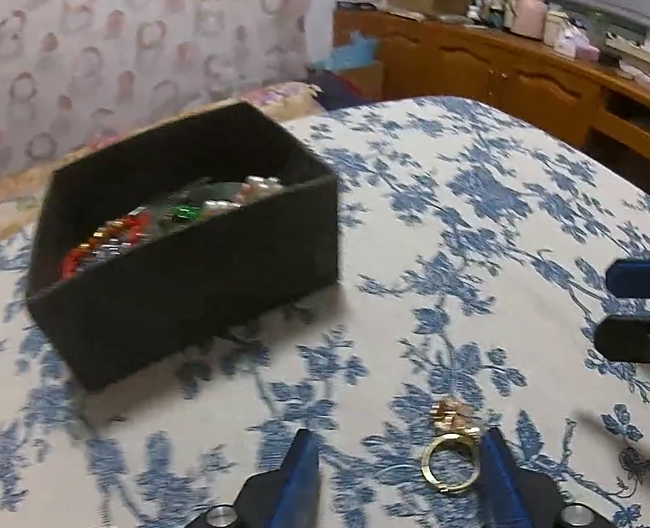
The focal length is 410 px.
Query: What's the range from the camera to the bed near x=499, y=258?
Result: Around 20.0 cm.
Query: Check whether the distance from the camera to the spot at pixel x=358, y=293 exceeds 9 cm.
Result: yes
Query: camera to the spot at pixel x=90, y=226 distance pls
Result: Somewhere near 22.6 cm.
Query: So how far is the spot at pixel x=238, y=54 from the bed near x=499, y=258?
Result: That's roughly 204.7 cm.
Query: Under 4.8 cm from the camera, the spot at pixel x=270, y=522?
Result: no
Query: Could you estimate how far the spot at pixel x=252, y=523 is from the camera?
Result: Roughly 7.3 cm.
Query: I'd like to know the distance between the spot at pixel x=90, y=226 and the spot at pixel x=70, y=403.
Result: I get 12.0 cm.
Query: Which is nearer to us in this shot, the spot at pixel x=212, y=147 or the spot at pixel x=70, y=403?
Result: Pretty sure it's the spot at pixel x=70, y=403.
